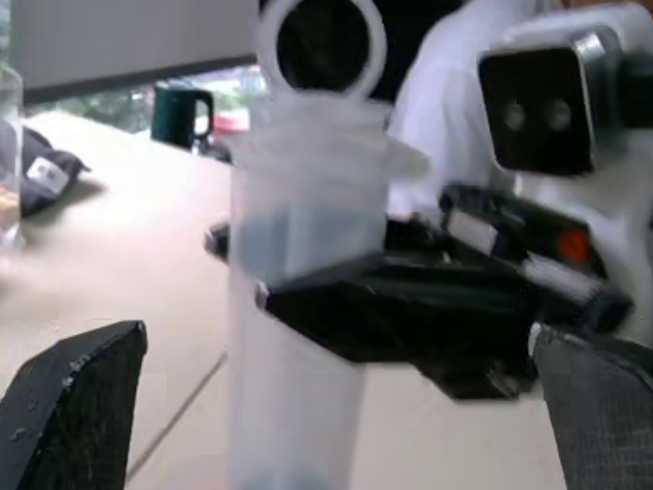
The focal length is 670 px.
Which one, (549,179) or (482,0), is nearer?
(549,179)

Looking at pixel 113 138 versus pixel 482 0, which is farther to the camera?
pixel 482 0

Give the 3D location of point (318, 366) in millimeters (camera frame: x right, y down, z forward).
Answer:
(-2, 31, 166)

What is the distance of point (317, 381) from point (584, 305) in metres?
0.067

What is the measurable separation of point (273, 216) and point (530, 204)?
0.081m

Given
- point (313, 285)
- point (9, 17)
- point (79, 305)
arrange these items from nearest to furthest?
point (313, 285), point (79, 305), point (9, 17)

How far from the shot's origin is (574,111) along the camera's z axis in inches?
7.36

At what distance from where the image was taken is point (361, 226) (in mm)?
163

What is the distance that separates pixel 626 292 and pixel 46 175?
490mm

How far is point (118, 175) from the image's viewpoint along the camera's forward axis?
25.60 inches

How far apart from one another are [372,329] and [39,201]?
1.493 ft

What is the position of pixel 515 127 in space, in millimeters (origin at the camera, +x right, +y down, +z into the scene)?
(55, -34, 203)

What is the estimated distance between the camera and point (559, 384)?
92 mm

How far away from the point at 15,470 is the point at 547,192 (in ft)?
0.622

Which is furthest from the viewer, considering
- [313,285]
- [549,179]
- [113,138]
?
[113,138]

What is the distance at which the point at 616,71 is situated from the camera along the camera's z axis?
0.607ft

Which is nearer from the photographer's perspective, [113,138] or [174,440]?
[174,440]

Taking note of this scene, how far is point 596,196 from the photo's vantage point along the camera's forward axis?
20.6 cm

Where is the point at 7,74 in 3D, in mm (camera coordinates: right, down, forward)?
(-233, -125, 477)

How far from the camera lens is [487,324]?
16.5 cm

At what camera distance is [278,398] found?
0.562 feet

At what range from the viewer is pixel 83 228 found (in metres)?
0.537

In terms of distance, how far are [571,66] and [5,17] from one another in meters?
0.924
